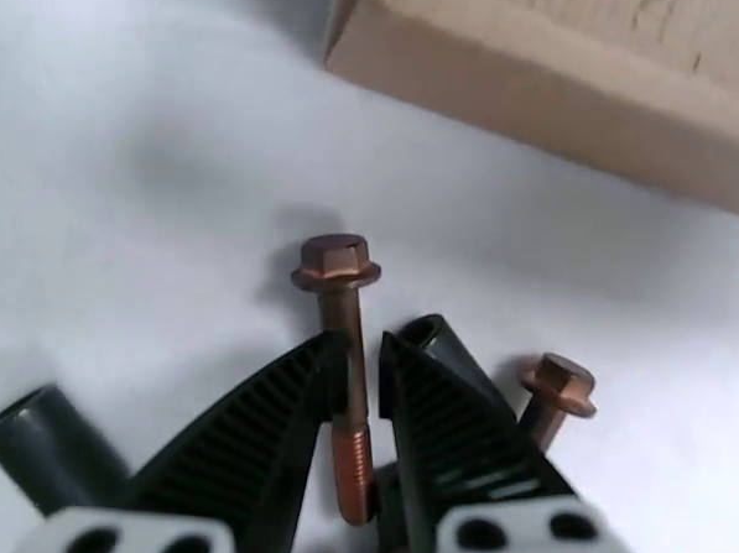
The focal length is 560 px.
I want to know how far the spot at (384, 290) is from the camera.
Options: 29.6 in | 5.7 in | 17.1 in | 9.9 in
5.7 in
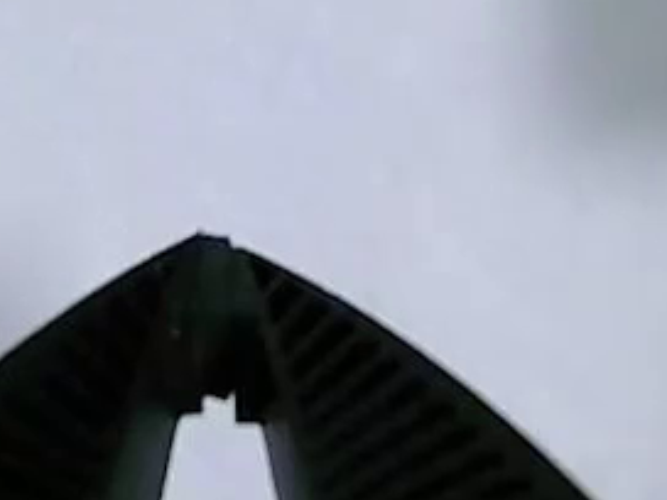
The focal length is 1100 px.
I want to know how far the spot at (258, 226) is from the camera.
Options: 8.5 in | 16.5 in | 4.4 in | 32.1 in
8.5 in
